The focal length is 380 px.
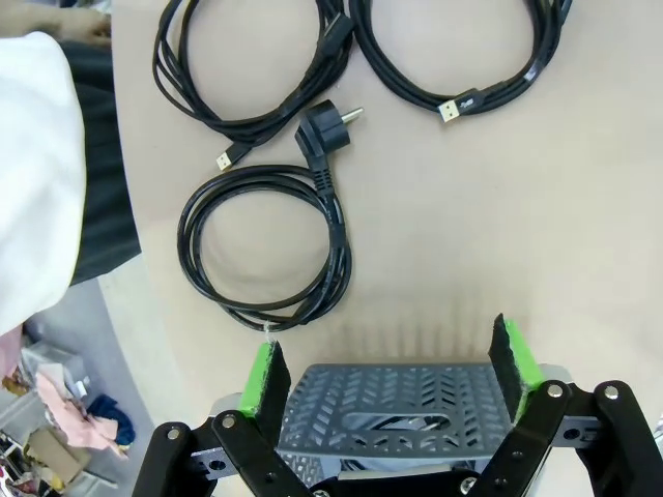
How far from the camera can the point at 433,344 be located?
33.4 centimetres

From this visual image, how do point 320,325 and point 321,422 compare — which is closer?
point 321,422

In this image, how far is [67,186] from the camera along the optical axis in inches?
12.30

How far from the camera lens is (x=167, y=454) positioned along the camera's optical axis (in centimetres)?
8.2

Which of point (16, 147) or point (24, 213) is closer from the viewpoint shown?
point (16, 147)

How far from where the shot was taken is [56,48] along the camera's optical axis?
10.90 inches

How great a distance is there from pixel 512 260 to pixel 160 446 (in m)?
0.291

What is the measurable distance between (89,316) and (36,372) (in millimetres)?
579

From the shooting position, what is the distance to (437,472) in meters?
0.074

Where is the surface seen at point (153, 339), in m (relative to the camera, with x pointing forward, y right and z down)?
(1.629, -0.857, 0.404)

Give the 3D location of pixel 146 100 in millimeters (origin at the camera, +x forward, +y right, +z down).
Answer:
(313, -181, -149)

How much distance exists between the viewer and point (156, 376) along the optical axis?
5.642 ft

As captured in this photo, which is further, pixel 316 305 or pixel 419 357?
pixel 419 357

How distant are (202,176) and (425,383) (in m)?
0.274

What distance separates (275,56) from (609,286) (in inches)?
14.11

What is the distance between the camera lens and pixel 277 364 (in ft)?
0.425

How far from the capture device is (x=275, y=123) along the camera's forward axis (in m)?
0.283
